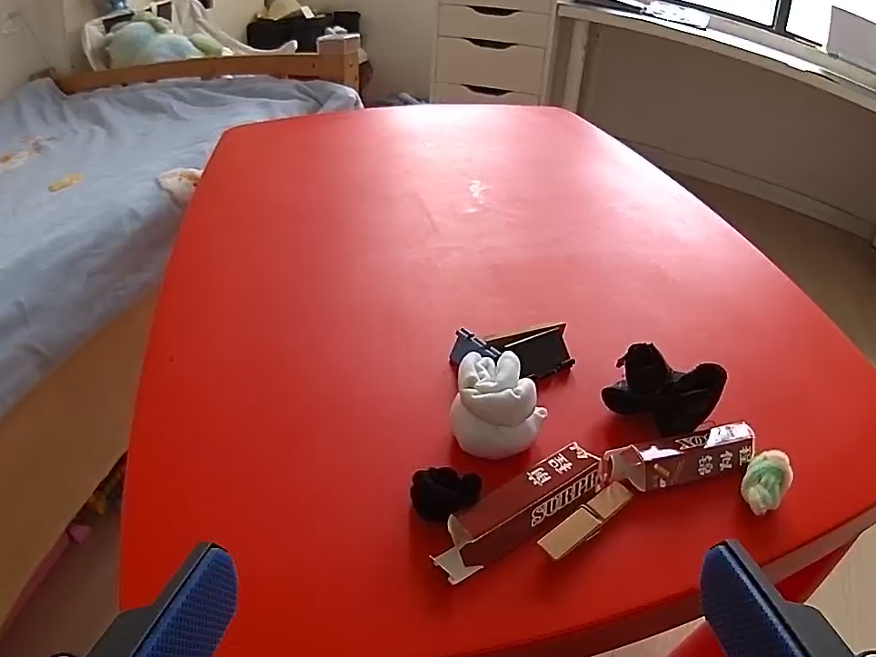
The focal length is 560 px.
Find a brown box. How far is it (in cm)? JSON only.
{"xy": [510, 515], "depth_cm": 23.9}
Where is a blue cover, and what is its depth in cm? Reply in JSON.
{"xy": [51, 253], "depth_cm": 49.6}
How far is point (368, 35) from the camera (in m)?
1.928
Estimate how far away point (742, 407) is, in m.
0.318
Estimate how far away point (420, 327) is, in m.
0.355
